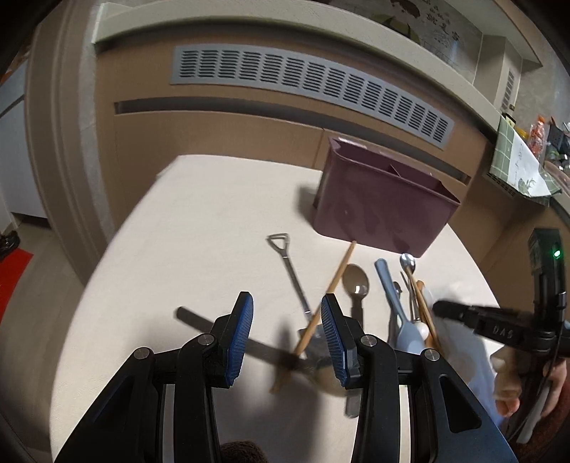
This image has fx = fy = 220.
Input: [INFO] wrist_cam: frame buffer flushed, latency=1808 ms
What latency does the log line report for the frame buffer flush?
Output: The log line reports a latency of 1808 ms.
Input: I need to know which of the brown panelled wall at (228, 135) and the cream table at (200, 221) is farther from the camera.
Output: the brown panelled wall
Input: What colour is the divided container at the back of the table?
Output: Dark purple
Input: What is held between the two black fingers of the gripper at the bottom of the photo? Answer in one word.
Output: Nothing
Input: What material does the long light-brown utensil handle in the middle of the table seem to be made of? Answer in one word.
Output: Wood
